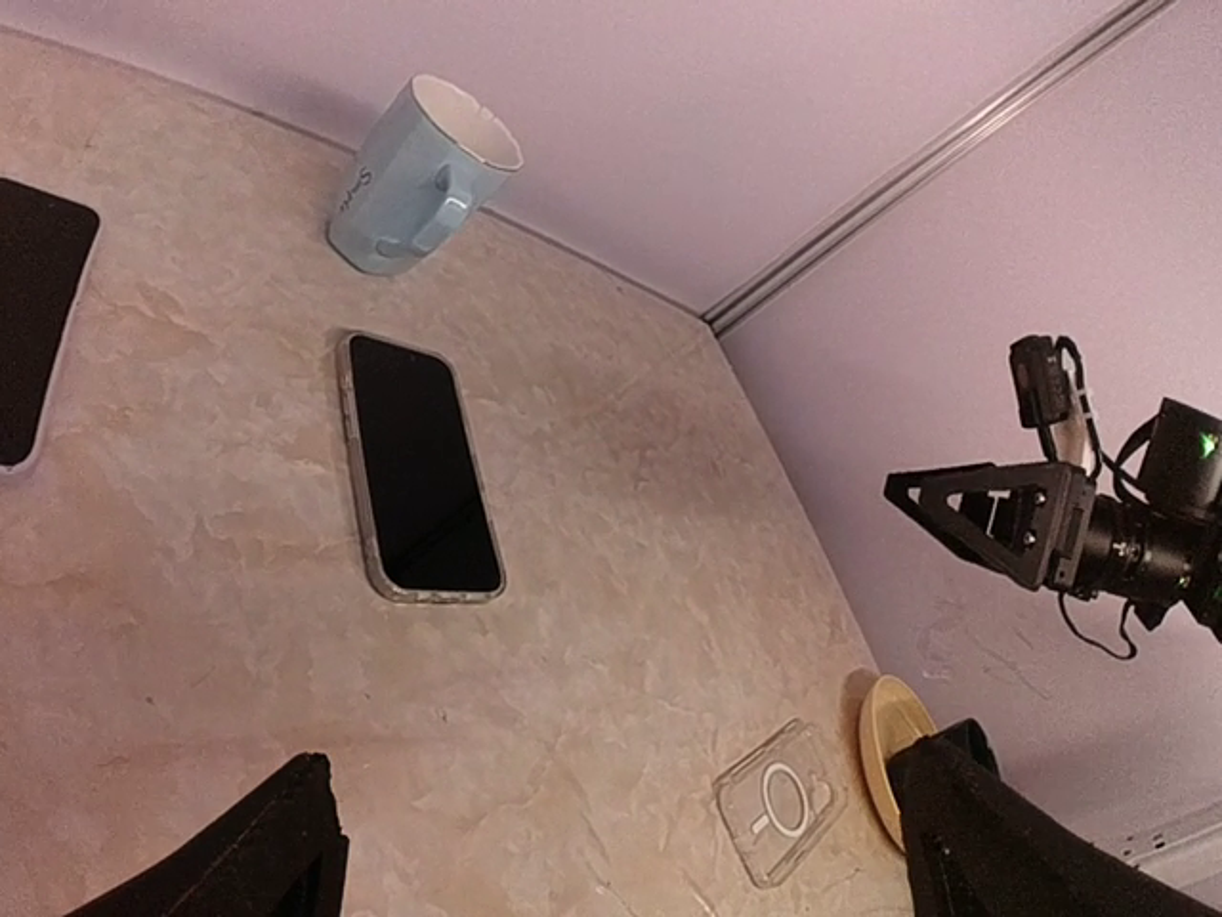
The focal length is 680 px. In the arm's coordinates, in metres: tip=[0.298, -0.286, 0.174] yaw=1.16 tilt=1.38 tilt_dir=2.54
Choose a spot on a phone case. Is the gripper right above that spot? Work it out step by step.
Phone case: at (413, 597)
Going straight down, the gripper lands at: (260, 883)
Offset right in the picture ≈ 0.032 m
Offset up in the picture ≈ 0.138 m
Picture right, in the arm's axes = (cos(yaw), sin(yaw)) = (cos(1.16), sin(1.16)) = (0.399, 0.917)
Picture up, in the arm's axes = (-sin(yaw), cos(yaw)) = (-0.917, 0.399)
Move = offset right * picture right + offset up * picture up = 0.032 * (0.399, 0.917) + 0.138 * (-0.917, 0.399) = (-0.114, 0.084) m
New position = tip + move = (0.298, -0.286) + (-0.114, 0.084) = (0.184, -0.202) m
Length of the move = sqrt((-0.114)^2 + 0.084^2) = 0.142 m
Lined up (within 0.02 m)? 0.142 >= 0.02, so no
